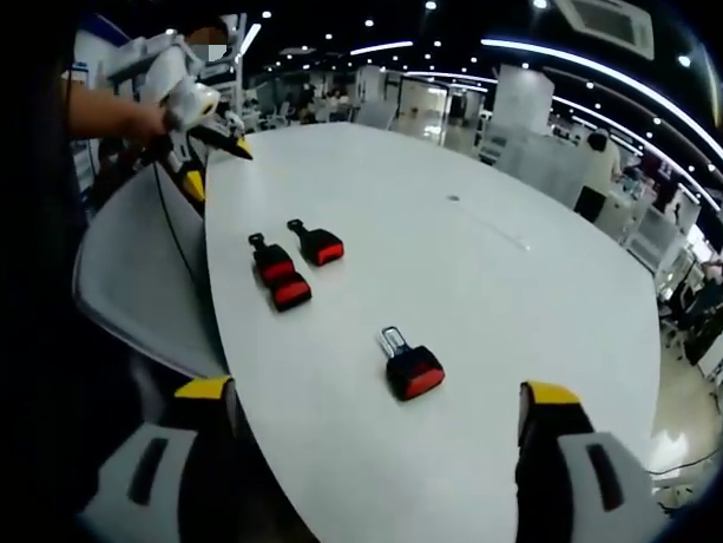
> For this image, determine the depth of the spot at pixel (182, 262). Give it in mm.
approximately 335 mm
> Estimate how far the spot at pixel (162, 339) lies from the spot at pixel (264, 108) in the physical scene. Give it in mm.
approximately 5737 mm
> How far is the spot at pixel (449, 168) from me, looking through this camera, in mm?
approximately 871 mm
> distance camera the spot at pixel (254, 429)
Give it in mm.
approximately 195 mm
> Could you estimate how far the spot at pixel (516, 119) is from the camera, in mm?
approximately 3366 mm
